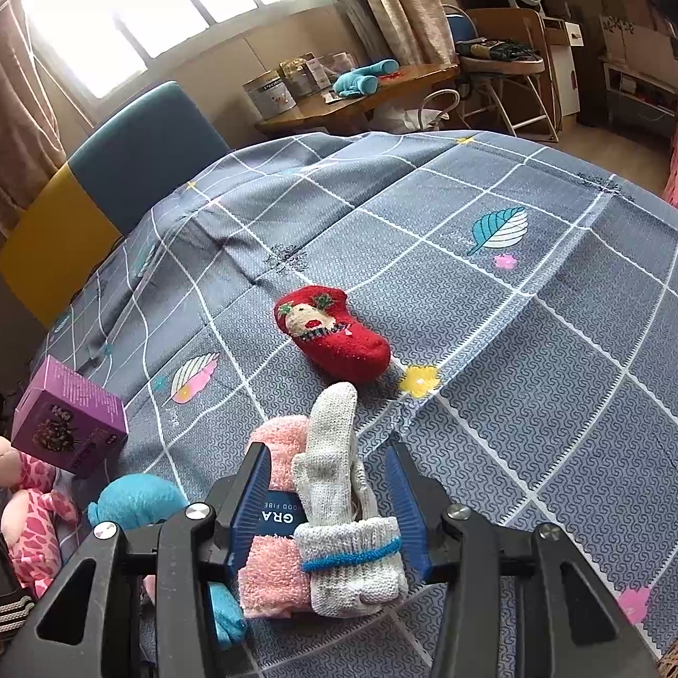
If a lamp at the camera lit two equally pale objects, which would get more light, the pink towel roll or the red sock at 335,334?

the pink towel roll

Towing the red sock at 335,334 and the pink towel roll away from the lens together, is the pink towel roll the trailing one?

yes

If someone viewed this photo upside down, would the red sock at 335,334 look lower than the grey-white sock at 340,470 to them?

yes

